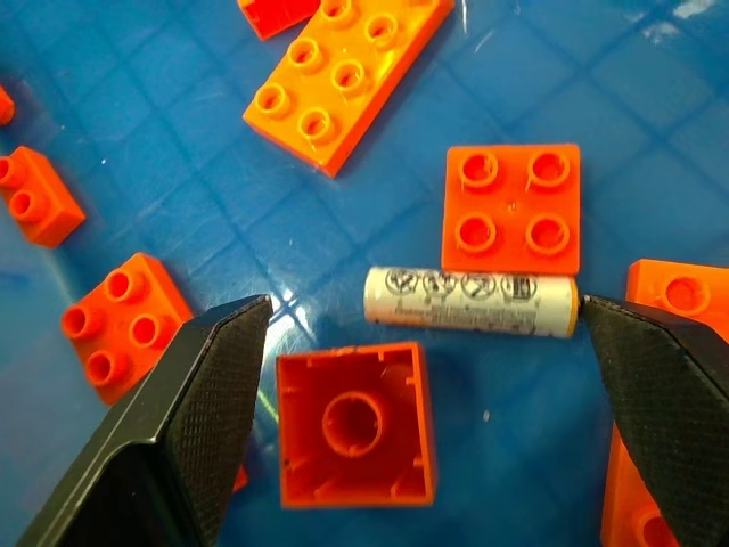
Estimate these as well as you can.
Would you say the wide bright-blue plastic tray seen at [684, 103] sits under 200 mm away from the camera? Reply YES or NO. YES
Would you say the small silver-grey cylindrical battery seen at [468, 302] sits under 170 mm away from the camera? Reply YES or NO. YES
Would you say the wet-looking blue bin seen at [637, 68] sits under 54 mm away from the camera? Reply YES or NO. NO
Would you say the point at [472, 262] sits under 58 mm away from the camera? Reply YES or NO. NO
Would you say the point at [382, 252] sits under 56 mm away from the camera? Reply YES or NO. NO
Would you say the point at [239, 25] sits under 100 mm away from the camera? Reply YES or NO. NO
